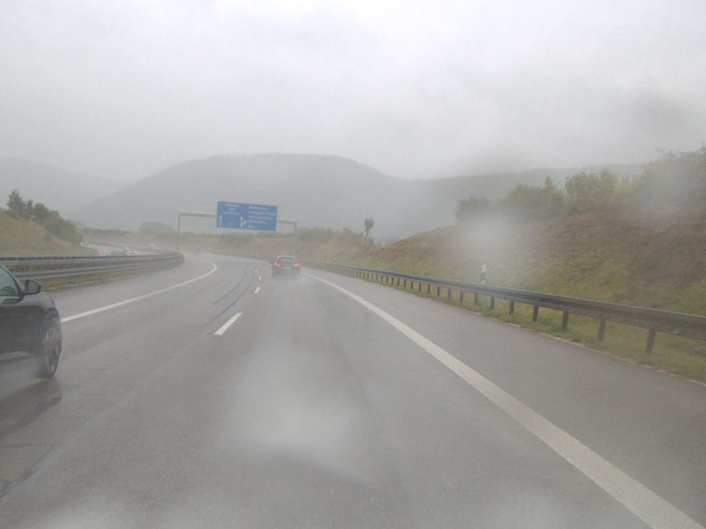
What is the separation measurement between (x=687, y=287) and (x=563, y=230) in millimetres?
17603

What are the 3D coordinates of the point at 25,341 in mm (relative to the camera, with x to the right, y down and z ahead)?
(-3458, 768, 8243)

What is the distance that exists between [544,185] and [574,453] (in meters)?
42.2

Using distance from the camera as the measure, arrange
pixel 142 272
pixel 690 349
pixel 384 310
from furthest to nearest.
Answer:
pixel 142 272
pixel 384 310
pixel 690 349

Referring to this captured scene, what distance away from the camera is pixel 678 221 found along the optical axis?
2665 centimetres

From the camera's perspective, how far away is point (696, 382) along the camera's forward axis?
9.89m

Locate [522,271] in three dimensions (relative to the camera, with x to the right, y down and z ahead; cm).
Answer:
(733, 27, 3436)

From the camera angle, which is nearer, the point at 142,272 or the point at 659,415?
the point at 659,415

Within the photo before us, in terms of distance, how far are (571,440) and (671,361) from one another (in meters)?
5.93

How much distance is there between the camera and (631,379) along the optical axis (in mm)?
9969

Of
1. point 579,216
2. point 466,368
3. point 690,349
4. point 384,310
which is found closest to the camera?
point 466,368

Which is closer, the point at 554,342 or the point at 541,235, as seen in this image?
the point at 554,342

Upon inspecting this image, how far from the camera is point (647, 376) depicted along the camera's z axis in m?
10.4

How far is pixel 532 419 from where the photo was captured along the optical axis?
24.8 feet

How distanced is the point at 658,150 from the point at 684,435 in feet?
91.1

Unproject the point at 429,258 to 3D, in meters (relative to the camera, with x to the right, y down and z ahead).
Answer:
(5.44, -0.42, 56.58)

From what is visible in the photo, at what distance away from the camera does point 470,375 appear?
10264 millimetres

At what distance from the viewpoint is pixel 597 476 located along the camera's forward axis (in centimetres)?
544

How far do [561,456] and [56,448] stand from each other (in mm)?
3920

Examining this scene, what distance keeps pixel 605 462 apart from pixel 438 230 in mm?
64942

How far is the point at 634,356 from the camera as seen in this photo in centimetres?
1268

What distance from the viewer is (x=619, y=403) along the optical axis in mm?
8291

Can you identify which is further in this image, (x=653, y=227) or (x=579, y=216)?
(x=579, y=216)
